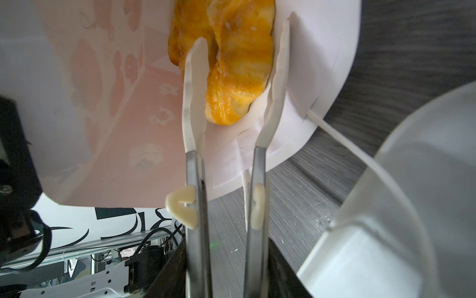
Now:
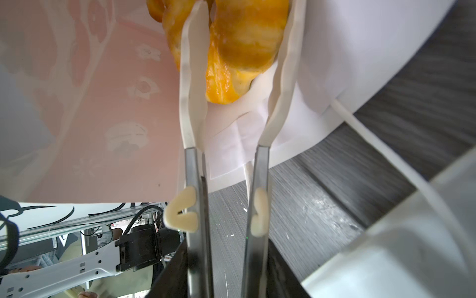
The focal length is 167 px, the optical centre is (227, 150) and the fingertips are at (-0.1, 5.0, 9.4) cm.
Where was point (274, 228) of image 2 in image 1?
[272, 233]
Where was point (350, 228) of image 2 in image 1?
[328, 223]
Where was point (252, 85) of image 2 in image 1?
[249, 108]
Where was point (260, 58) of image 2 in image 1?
[253, 85]
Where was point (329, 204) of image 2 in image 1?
[312, 204]
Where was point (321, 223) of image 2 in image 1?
[307, 223]
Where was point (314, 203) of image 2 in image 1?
[301, 206]
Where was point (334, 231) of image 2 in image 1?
[317, 228]
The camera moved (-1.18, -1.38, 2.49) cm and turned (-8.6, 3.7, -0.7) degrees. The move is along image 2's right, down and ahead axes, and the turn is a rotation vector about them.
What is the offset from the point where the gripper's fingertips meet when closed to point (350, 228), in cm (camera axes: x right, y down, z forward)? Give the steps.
Match in image 1: (328, 223)
Lens distortion: small
Without the rotation = (328, 223) rotated by (8.6, -3.7, 0.7) degrees = (309, 194)
Disparity in x = 309 - 350 = -41 px
Pixels from centre = 309 - 227 = 82 px
Depth = (focal length * move right - pixels from centre * move ahead) / disparity = (167 * (-1.18) - 82 * 2.49) / (-41) = (-197.06 - 204.18) / (-41) = -401.24 / (-41) = 9.8 cm
Right of the camera ~ 7.2 cm
Down from the camera ~ 4.3 cm
From the fingertips = (right, down, depth) - fingertips = (7.2, 4.3, 9.8) - (-0.1, 5.0, 9.4) = (7.3, -0.7, 0.4) cm
Between the fingers? no
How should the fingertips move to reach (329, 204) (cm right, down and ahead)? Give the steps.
Match in image 1: (312, 204)
Lens distortion: small
Without the rotation = (312, 204) rotated by (8.6, -3.7, 0.7) degrees = (296, 177)
Disparity in x = 296 - 329 = -33 px
Pixels from centre = 296 - 227 = 69 px
Depth = (focal length * move right - pixels from centre * move ahead) / disparity = (167 * (-1.18) - 69 * 2.49) / (-33) = (-197.06 - 171.81) / (-33) = -368.87 / (-33) = 11.2 cm
Right of the camera ~ 6.9 cm
Down from the camera ~ 3.4 cm
From the fingertips = (right, down, depth) - fingertips = (6.9, 3.4, 11.2) - (-0.1, 5.0, 9.4) = (7.0, -1.6, 1.8) cm
Between the fingers? no
